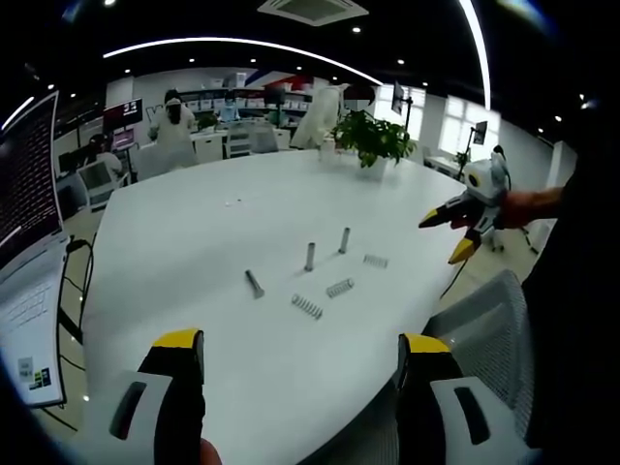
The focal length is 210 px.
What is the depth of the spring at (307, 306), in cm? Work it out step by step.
Actual span ≈ 5.3 cm
Edge pixels: (292, 297), (320, 315)
Span in pixels = √((320 - 292)² + (315 - 297)²) = 33 px
Depth = focal length × actual span / span in pixels = 210 × 5.3 / 33 = 33.7 cm
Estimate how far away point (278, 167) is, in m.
0.964
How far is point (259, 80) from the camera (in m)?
4.437
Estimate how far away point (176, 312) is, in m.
0.267
